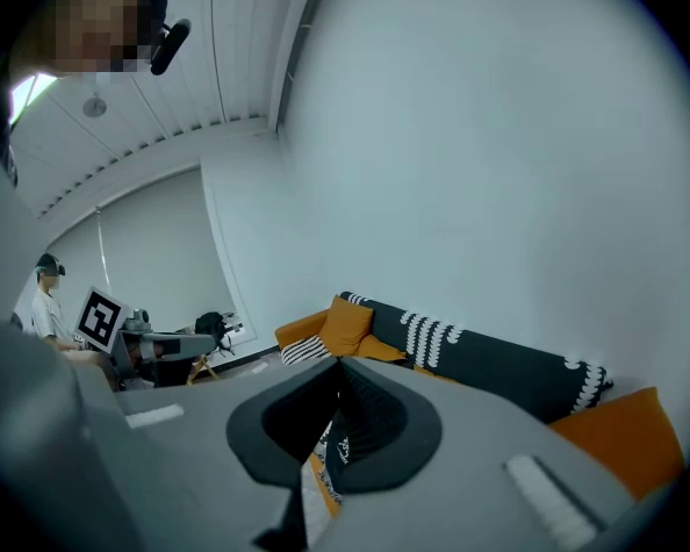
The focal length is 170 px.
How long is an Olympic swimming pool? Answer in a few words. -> 50 metres long.
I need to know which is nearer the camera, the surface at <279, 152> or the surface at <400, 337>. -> the surface at <400, 337>
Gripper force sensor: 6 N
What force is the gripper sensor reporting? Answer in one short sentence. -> The gripper force sensor reports 6 N.
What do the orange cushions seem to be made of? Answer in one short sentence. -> The orange cushions seem to be made of fabric.
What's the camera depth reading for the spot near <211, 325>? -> 1.85 metres
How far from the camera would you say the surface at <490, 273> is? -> 0.48 metres
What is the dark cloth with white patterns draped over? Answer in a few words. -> The back of the sofa.
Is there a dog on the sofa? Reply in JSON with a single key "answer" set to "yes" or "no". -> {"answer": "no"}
